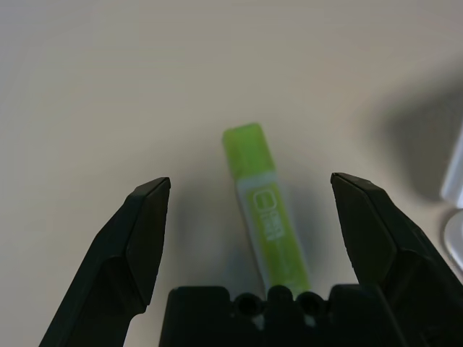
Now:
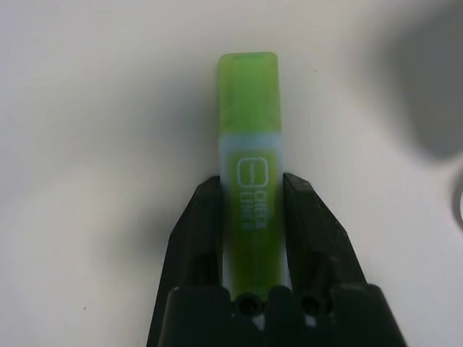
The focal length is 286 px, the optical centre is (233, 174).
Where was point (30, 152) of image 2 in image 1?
[136, 172]
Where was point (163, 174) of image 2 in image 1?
[224, 195]
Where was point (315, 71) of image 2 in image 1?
[332, 138]
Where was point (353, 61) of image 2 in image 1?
[358, 135]
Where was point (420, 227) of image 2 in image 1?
hidden
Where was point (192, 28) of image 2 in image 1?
[251, 106]
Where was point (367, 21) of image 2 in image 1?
[367, 110]
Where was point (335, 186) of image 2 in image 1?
hidden
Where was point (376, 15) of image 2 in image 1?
[374, 107]
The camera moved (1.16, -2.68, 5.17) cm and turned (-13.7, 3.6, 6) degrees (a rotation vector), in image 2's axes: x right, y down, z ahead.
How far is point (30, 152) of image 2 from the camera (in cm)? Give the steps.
Match in image 1: (136, 172)
Lens distortion: small
With the camera's turn undone = (136, 172) rotated by (13.7, -3.6, -6) degrees = (109, 113)
Parallax in x = 109 - 30 = 79 px
Pixels from centre = 109 - 233 = -124 px
Depth = (focal length × move right - pixels from centre × move ahead) / parallax = (286 × 1.16 - (-124) × 5.17) / 79 = (331.76 - (-641.08)) / 79 = 972.84 / 79 = 12.3 cm
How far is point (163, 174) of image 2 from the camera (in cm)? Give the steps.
Match in image 1: (224, 195)
Lens distortion: small
With the camera's turn undone = (224, 195) rotated by (13.7, -3.6, -6) degrees = (204, 128)
Parallax in y = 128 - 174 = -46 px
Pixels from centre = 128 - 174 = -46 px
Depth = (focal length × move down - pixels from centre × move ahead) / parallax = (286 × (-2.68) - (-46) × 5.17) / (-46) = (-766.48 - (-237.82)) / (-46) = -528.66 / (-46) = 11.5 cm
